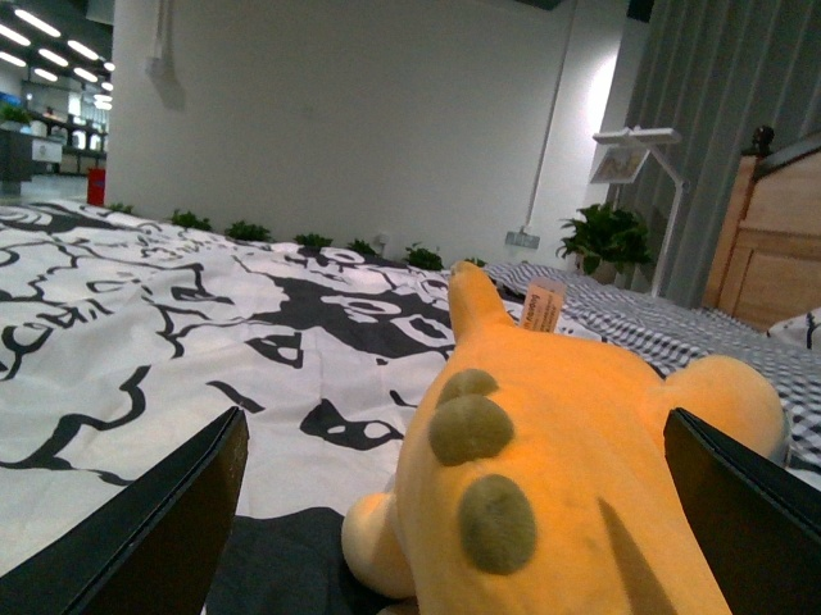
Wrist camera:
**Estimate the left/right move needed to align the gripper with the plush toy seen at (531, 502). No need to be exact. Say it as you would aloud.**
right by eighteen millimetres

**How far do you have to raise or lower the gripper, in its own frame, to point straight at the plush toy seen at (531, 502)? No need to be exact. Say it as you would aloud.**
down by twenty-one millimetres

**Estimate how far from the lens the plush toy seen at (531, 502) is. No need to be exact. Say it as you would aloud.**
one hundred ten millimetres

